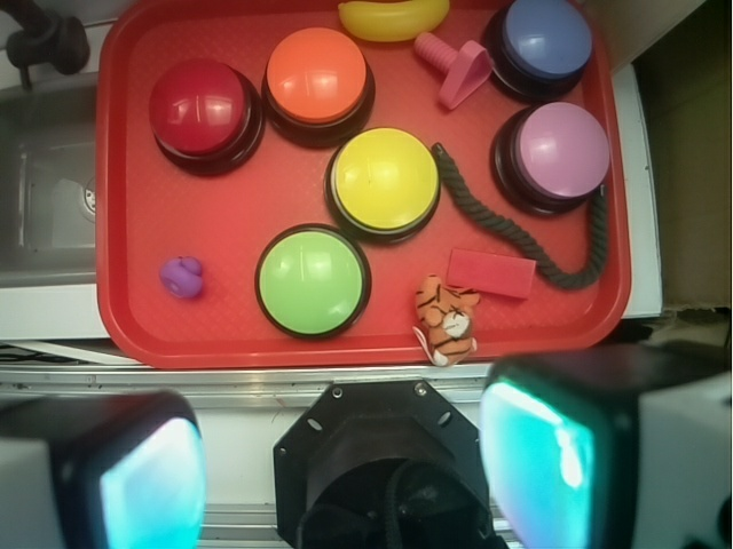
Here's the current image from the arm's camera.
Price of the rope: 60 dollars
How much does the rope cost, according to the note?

The rope costs 60 dollars.

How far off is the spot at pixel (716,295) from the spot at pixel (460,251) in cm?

around 20.5 cm

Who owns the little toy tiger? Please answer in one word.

Unknown

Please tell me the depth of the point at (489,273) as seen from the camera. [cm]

around 28.3 cm

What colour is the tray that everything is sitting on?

The tray is red.

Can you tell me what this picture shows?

It shows a tray seen from above, holding six round domed buttons in different colours along with a toy tiger, a piece of rope, a yellow banana-shaped item and a few other small objects, with parts of a gripper at the bottom edge.

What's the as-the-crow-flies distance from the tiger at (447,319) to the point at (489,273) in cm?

around 5.7 cm

